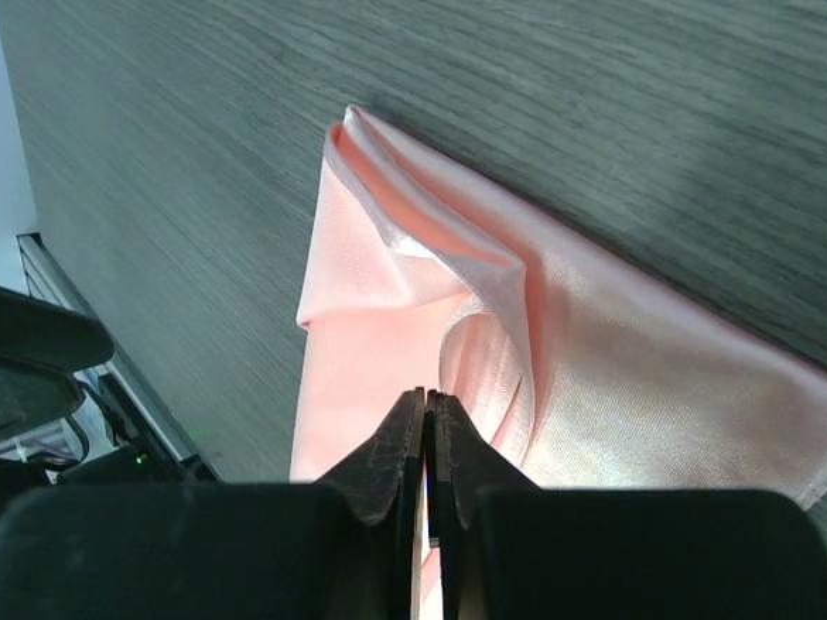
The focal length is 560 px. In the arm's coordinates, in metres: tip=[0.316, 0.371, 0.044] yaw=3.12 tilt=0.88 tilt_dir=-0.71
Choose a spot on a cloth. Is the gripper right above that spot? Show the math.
Cloth: pixel (597, 377)
Going straight down, the gripper lands at: (464, 388)
Error right in the image ≈ 0.036 m
Error up in the image ≈ 0.011 m
Image right, in the arm's axes = (cos(yaw), sin(yaw)) = (cos(3.12), sin(3.12)) = (-1.000, 0.022)
Image up, in the arm's axes = (-sin(yaw), cos(yaw)) = (-0.022, -1.000)
Move = error right * image right + error up * image up = 0.036 * (-1.000, 0.022) + 0.011 * (-0.022, -1.000) = (-0.036, -0.010) m
New position = tip + move = (0.316, 0.371) + (-0.036, -0.010) = (0.280, 0.361) m
Distance to move = sqrt((-0.036)^2 + (-0.010)^2) = 0.037 m
Lined up (within 0.02 m)? 0.037 >= 0.02, so no
